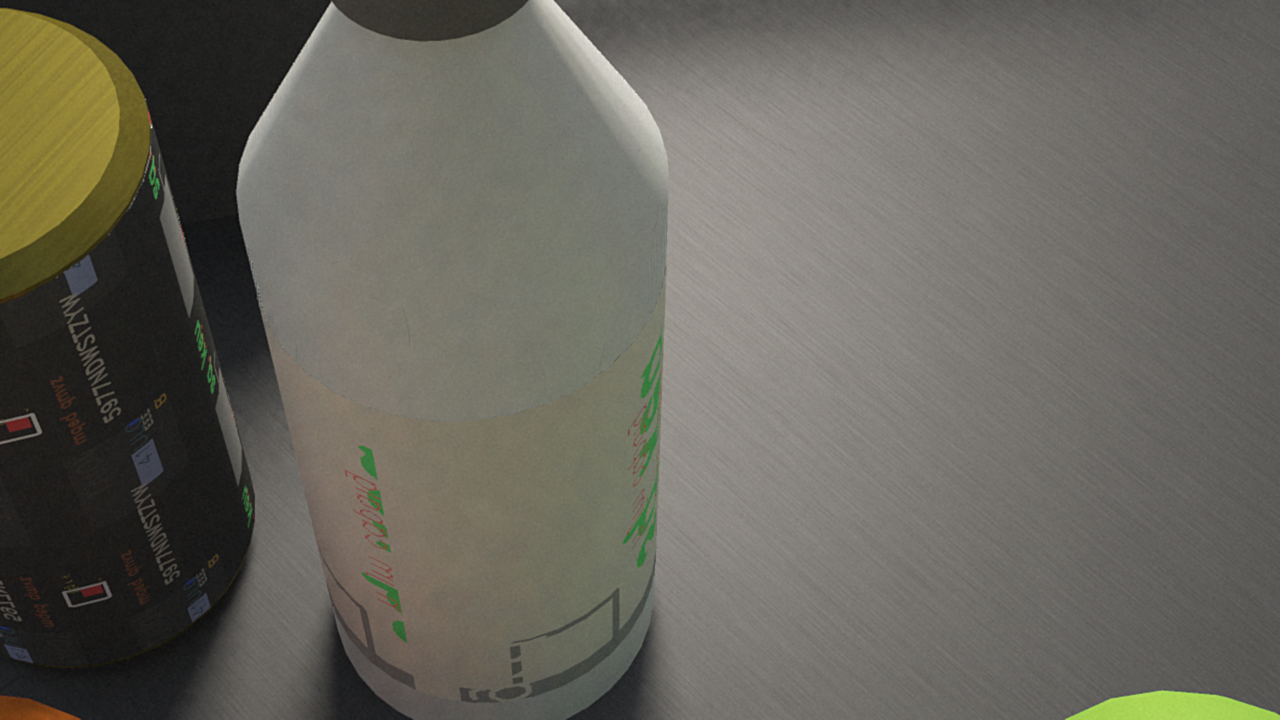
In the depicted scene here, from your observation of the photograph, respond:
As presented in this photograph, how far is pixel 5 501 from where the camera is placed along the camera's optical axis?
0.332 metres

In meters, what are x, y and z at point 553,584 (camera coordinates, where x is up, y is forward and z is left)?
(-0.039, 0.337, 0.015)

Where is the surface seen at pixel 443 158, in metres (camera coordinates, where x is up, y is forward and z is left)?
(0.027, 0.263, 0.027)

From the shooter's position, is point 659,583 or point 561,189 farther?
point 659,583

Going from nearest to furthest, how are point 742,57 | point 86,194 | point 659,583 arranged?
point 86,194, point 659,583, point 742,57

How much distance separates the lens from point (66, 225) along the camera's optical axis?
11.67 inches

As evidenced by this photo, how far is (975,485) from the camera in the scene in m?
0.415

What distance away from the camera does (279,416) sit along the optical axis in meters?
0.423

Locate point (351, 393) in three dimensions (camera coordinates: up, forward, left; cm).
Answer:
(-0.5, 29.1, 4.3)

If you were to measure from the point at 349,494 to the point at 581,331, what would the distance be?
58 mm

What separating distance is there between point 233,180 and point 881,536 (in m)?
0.168

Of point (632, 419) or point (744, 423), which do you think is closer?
point (632, 419)

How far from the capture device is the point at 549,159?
0.269m

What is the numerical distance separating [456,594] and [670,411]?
4.07 inches

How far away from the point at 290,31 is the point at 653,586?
143 mm

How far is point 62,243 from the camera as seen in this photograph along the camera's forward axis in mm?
296

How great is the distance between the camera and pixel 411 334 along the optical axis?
275mm

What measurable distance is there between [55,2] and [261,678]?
0.142 metres

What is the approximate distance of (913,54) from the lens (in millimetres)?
489

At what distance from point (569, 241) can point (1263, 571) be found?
19.9 centimetres

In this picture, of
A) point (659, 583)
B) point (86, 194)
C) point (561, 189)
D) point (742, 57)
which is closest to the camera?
point (561, 189)

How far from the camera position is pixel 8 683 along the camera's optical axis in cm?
38.5
